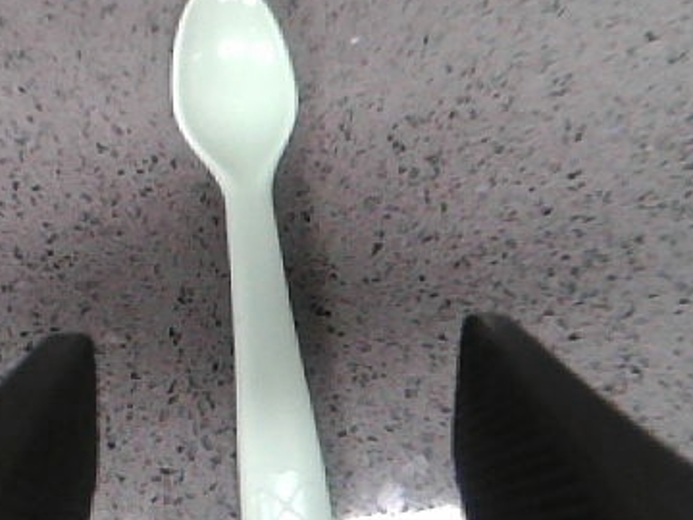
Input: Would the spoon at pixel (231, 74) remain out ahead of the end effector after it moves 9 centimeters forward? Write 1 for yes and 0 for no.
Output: 1
